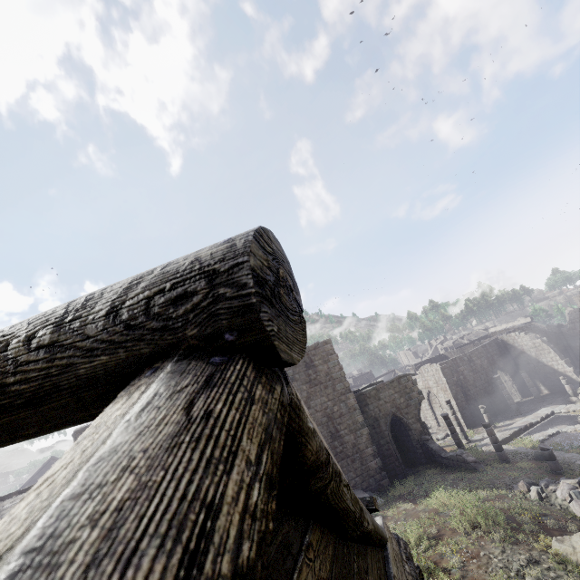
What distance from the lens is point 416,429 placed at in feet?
72.8

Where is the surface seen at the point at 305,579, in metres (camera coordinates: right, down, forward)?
(0.06, 1.11, 1.12)

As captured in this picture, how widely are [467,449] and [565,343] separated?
25.5 m

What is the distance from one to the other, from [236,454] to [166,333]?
1.21 feet

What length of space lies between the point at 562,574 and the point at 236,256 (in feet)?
46.4

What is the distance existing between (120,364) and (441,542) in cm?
1533

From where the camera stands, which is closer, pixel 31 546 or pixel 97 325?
pixel 31 546

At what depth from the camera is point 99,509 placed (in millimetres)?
378

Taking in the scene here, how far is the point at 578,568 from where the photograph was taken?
341 inches

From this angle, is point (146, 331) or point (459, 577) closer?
point (146, 331)

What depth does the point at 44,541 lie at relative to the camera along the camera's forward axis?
35cm

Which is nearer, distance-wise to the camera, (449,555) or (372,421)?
(449,555)

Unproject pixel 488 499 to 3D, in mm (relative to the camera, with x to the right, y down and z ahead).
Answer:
(9186, 9732, 13453)

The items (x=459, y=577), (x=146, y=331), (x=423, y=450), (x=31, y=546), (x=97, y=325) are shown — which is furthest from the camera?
(x=423, y=450)

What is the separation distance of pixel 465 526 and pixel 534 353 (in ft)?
93.4

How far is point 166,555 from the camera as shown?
1.09ft

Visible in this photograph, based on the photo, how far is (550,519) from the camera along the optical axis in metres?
11.4

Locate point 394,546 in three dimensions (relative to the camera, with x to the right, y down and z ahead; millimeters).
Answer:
(1471, 3597, 4074)

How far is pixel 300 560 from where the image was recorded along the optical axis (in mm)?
1123

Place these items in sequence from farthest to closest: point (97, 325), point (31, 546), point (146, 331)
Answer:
point (97, 325) → point (146, 331) → point (31, 546)

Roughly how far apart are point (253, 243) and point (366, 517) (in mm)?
2637

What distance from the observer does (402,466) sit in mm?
20984

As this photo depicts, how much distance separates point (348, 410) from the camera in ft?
68.1
